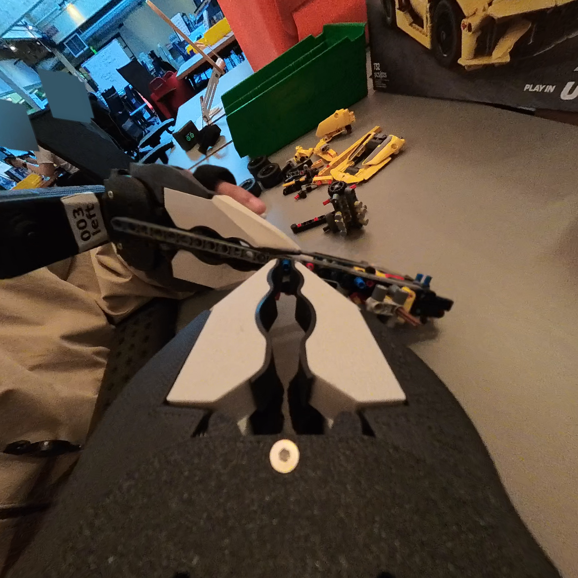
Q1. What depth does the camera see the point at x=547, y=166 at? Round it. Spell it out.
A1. twenty-three centimetres

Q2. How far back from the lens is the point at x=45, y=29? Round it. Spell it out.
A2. four hundred forty-one centimetres

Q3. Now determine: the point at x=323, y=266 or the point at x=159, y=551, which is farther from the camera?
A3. the point at x=323, y=266

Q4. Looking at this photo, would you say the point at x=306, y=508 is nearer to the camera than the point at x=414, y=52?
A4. yes

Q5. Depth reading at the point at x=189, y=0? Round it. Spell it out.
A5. four hundred fifty-one centimetres

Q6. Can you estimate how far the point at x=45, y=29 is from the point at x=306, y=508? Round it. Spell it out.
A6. seven hundred eighty-three centimetres

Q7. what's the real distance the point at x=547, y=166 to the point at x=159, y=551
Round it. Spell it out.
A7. thirty-seven centimetres

